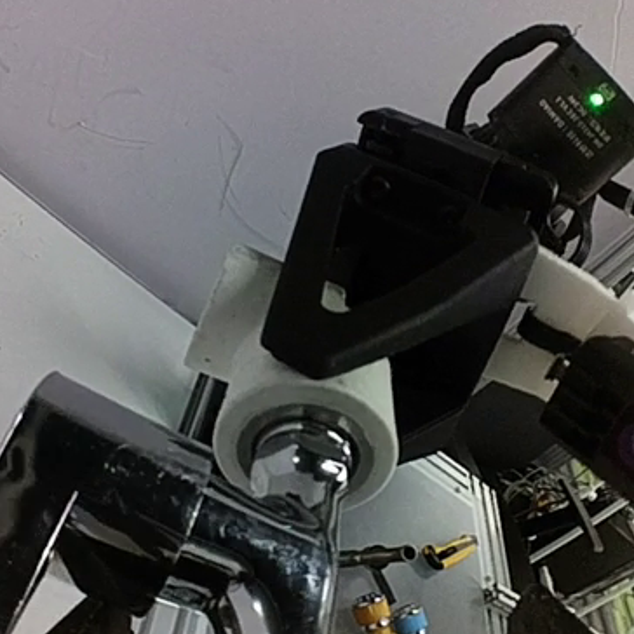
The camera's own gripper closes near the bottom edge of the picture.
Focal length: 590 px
the faucet at x=244, y=542 distance (gripper tips) - 1.0 inches.
